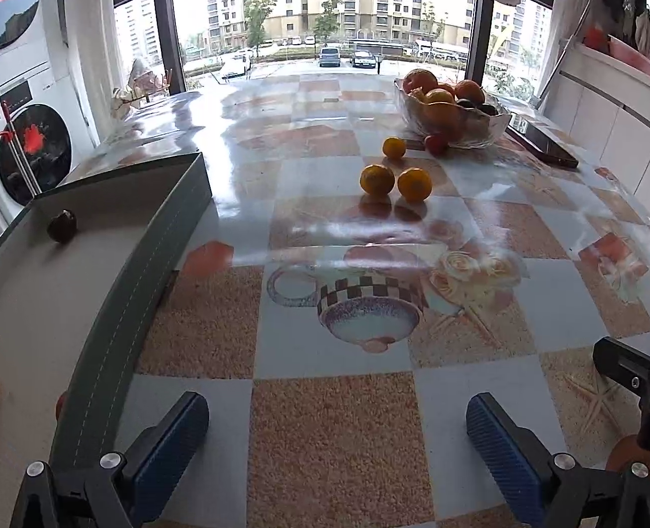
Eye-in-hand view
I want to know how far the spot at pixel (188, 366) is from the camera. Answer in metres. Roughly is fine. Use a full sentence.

From where the picture was taken, the spot at pixel (188, 366) is about 0.12 m away.

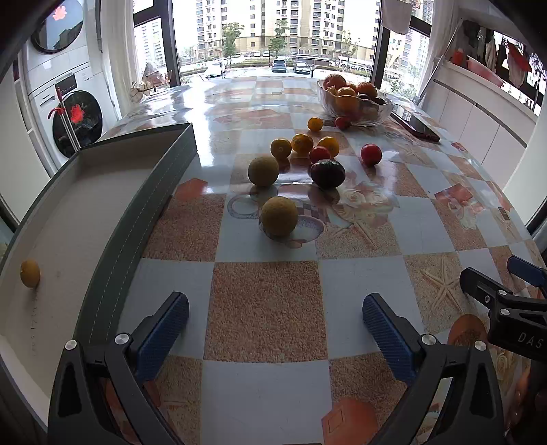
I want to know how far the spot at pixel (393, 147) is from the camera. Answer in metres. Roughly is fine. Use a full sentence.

From where the picture was taken, the spot at pixel (393, 147) is about 0.23 m away.

